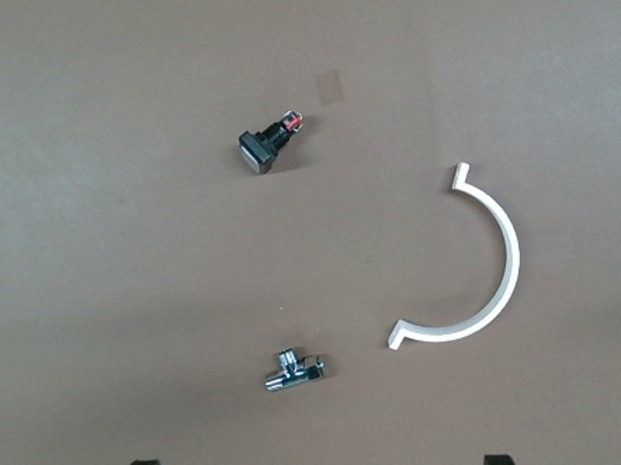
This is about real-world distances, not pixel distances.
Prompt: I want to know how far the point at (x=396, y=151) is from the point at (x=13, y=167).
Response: Approximately 38.2 cm.

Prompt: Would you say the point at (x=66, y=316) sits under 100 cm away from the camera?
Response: Yes.

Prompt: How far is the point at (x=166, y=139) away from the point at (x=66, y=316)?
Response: Approximately 21.0 cm.

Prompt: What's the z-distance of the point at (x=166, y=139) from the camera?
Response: Approximately 55.5 cm.

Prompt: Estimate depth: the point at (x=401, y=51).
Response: Approximately 52.7 cm.

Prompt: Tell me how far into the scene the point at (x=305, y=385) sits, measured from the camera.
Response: Approximately 55.9 cm.

